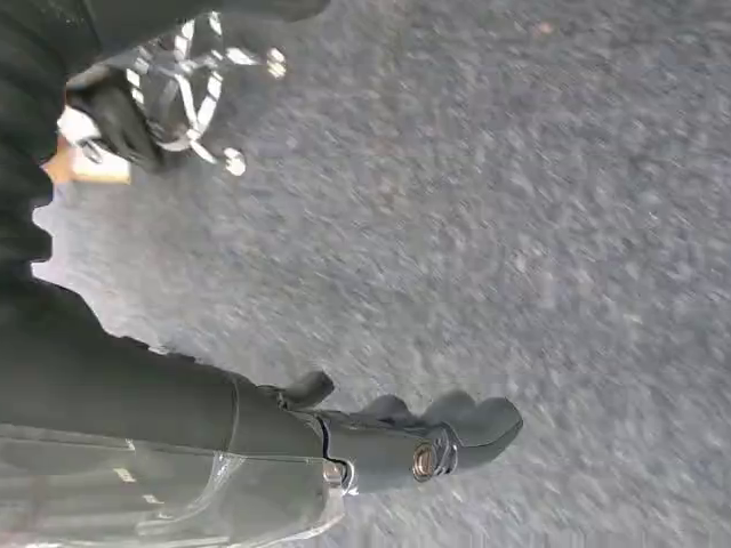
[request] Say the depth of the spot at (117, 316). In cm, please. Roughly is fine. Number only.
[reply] 144
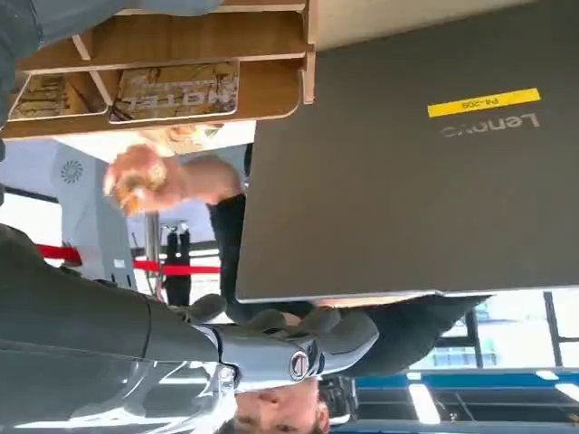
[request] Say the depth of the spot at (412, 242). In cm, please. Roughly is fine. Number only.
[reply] 25
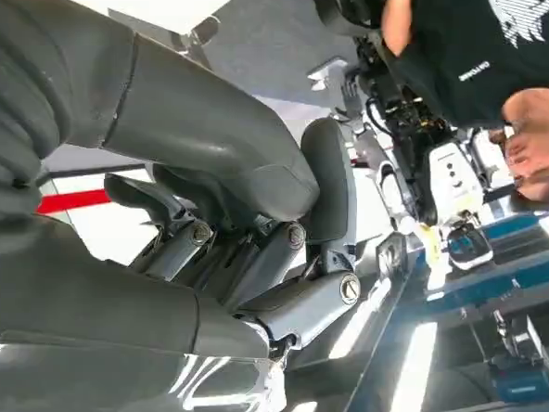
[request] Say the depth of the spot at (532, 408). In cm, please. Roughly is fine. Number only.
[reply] 189
